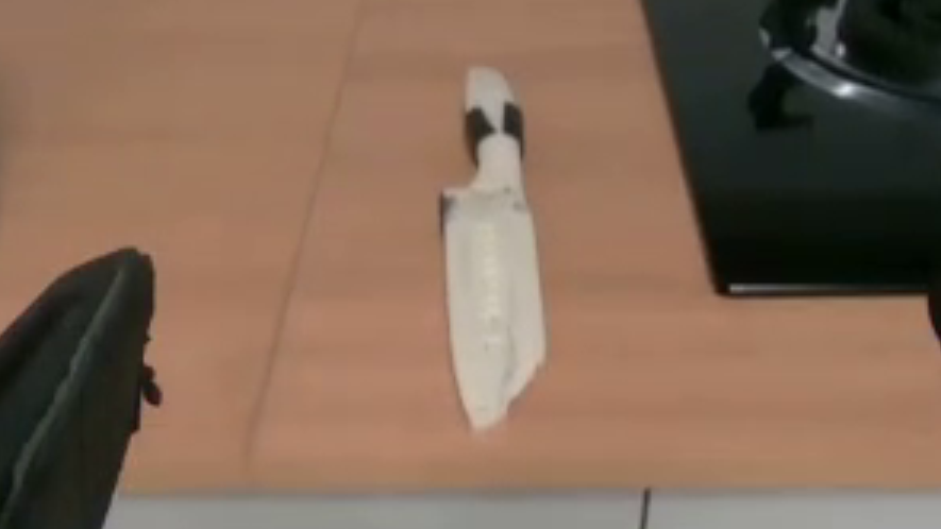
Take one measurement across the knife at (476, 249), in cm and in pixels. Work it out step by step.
True span ≈ 4.2 cm
Edge pixels: (445, 252), (534, 245)
Span in the image = sqrt((534 - 445)^2 + (252 - 245)^2) = 89 px
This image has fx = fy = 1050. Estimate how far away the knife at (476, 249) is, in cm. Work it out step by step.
Depth = focal length * true span / span in the image = 1050 * 4.2 / 89 = 49.6 cm
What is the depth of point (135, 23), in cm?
71.8
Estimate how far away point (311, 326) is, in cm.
47.3
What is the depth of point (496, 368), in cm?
43.4
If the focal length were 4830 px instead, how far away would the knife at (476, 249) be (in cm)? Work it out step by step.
Depth = focal length * true span / span in the image = 4830 * 4.2 / 89 = 227.9 cm
